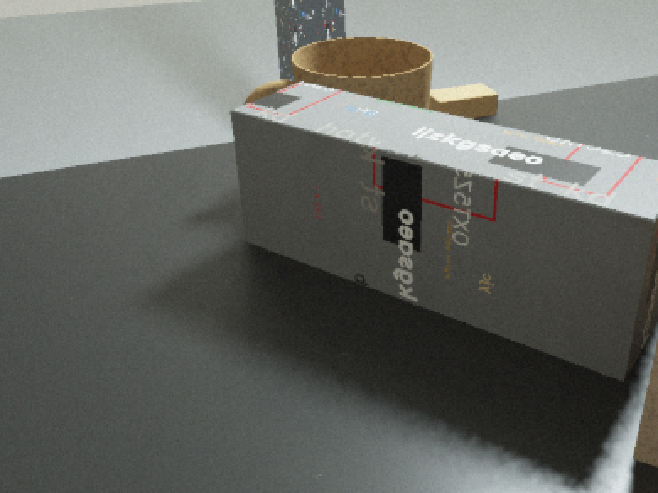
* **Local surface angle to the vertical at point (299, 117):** 89 deg
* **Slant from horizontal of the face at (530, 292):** 90 deg
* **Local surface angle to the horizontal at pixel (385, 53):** 87 deg
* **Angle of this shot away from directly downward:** 59 deg
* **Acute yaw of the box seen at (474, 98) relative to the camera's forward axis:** 73 deg
